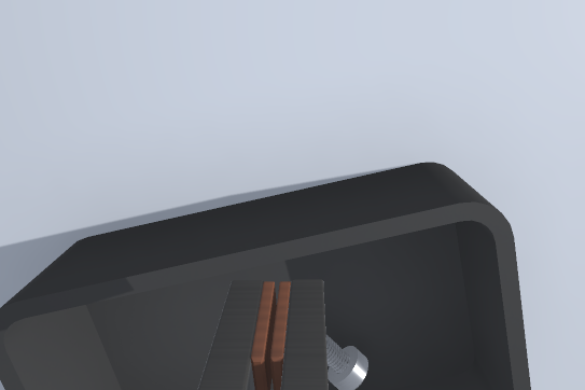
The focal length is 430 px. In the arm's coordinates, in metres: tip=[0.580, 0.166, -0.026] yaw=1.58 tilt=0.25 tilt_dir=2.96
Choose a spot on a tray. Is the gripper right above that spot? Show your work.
Tray: at (377, 302)
Going straight down, the gripper lands at: (290, 189)
Gap right in the image ≈ 0.033 m
Gap up in the image ≈ -0.045 m
Image right, in the arm's axes = (cos(yaw), sin(yaw)) = (cos(1.58), sin(1.58)) = (-0.009, 1.000)
Image up, in the arm's axes = (-sin(yaw), cos(yaw)) = (-1.000, -0.009)
Move = gap right × image right + gap up × image up = 0.033 × (-0.009, 1.000) + (-0.045) × (-1.000, -0.009) = (0.045, 0.033) m
Target = tip + move = (0.580, 0.166) + (0.045, 0.033) = (0.625, 0.199) m
Distance to move = √(0.045² + 0.033²) = 0.056 m
Lined up (within 0.02 m)? 0.056 ≥ 0.02, so no
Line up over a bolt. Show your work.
Bolt: at (345, 366)
Going straight down, the gripper lands at: (290, 189)
Gap right in the image ≈ 0.018 m
Gap up in the image ≈ -0.064 m
Image right, in the arm's axes = (cos(yaw), sin(yaw)) = (cos(1.58), sin(1.58)) = (-0.009, 1.000)
Image up, in the arm's axes = (-sin(yaw), cos(yaw)) = (-1.000, -0.009)
Move = gap right × image right + gap up × image up = 0.018 × (-0.009, 1.000) + (-0.064) × (-1.000, -0.009) = (0.064, 0.019) m
Target = tip + move = (0.580, 0.166) + (0.064, 0.019) = (0.644, 0.185) m
Distance to move = √(0.064² + 0.019²) = 0.067 m
Lined up before the move (within 0.02 m)? 0.067 ≥ 0.02, so no
